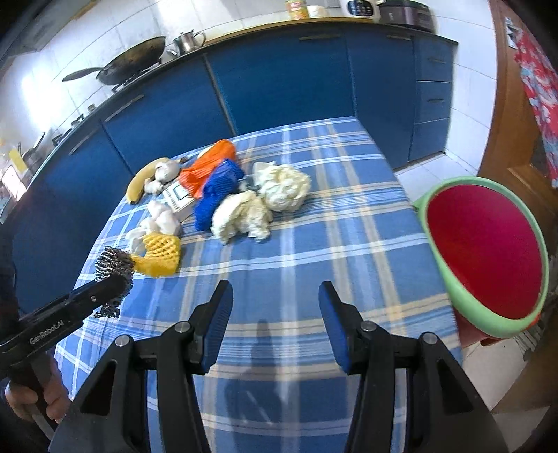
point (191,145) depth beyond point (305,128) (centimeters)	23.5
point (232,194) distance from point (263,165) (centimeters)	4.8
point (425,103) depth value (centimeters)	74.5
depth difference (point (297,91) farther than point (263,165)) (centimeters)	37.3
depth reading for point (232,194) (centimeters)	23.8
